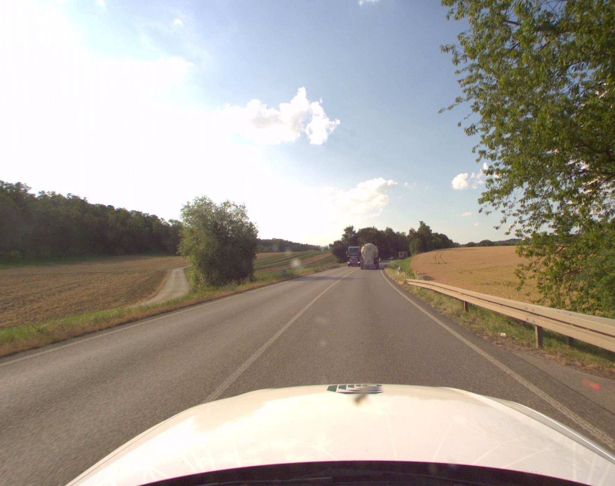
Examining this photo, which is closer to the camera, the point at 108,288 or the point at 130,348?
the point at 130,348

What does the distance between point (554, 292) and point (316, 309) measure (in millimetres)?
8636

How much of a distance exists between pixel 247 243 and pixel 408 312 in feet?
77.7

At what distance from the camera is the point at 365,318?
8.47 meters

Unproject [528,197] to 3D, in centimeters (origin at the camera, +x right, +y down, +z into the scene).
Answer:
(756, -154, 1067)

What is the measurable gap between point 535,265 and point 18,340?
14778 millimetres

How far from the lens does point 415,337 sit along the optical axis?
626 centimetres

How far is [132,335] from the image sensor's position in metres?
7.54

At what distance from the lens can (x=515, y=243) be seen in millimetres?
11811

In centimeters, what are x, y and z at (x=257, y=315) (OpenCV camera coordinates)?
(-135, 203, 965)

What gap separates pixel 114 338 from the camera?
23.7 feet

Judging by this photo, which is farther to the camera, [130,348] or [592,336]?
[130,348]

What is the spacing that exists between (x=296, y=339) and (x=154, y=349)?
2437mm

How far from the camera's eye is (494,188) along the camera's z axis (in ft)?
36.6

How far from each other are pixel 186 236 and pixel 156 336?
26.4 metres

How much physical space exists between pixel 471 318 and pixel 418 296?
17.4ft

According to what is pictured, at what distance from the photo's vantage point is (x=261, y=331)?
7.32 metres

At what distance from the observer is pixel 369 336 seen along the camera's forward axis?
6.39 meters

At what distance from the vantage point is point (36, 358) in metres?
5.94

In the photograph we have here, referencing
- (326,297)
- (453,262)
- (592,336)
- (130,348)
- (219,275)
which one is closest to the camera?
(592,336)

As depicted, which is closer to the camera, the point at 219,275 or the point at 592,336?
the point at 592,336

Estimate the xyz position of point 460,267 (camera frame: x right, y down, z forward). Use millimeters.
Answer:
(29281, 4606, 60277)

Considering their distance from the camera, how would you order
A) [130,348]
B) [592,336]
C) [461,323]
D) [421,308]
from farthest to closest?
[421,308] → [461,323] → [130,348] → [592,336]
